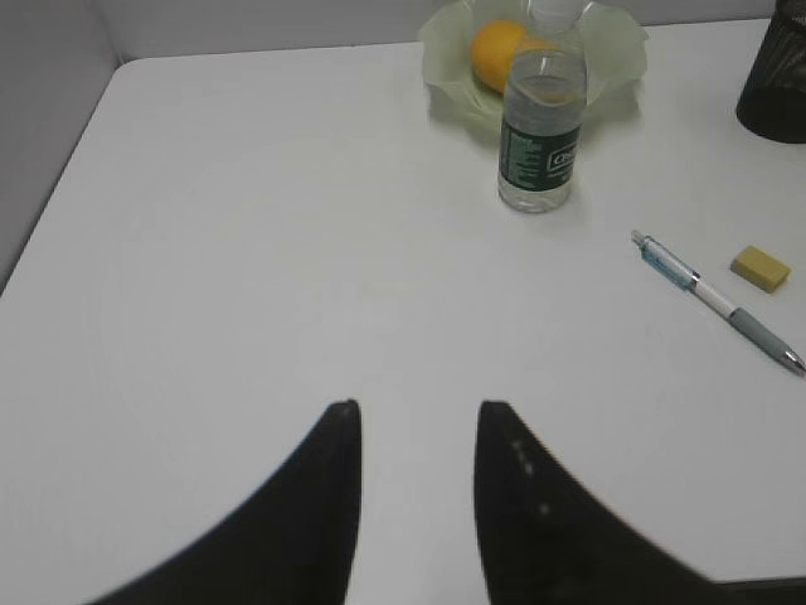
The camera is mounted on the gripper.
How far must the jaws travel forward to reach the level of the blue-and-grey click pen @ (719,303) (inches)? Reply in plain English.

In the gripper's forward direction, the gap from the tips to the blue-and-grey click pen @ (719,303) measures 11.5 in.

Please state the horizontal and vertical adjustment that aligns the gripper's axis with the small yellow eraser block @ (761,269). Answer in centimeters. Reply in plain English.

To line the gripper up with the small yellow eraser block @ (761,269) in its own frame, it should move 24.8 cm right and 7.8 cm down.

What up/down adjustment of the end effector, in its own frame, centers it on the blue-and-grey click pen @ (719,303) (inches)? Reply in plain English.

In gripper coordinates, the vertical correction needed to align with the blue-and-grey click pen @ (719,303) is 3.7 in down.

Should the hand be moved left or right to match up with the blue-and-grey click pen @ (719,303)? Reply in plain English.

In the photo, the blue-and-grey click pen @ (719,303) is found to the right of the gripper.

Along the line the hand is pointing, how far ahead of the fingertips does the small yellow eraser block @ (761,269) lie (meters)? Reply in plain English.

The fingertips would come level with the small yellow eraser block @ (761,269) after a forward move of 0.314 m.

